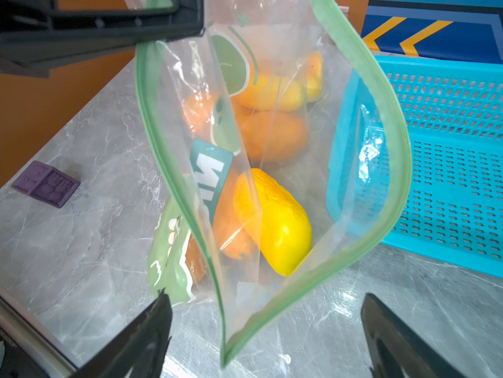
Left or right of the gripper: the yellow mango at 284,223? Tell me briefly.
Easy: right.
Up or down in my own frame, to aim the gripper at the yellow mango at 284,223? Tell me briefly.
It's down.
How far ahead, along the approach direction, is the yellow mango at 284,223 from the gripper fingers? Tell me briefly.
About 12.4 cm, forward only.
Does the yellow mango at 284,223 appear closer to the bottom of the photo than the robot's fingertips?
No.
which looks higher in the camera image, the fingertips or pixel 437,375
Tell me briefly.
The fingertips are higher in the camera image.
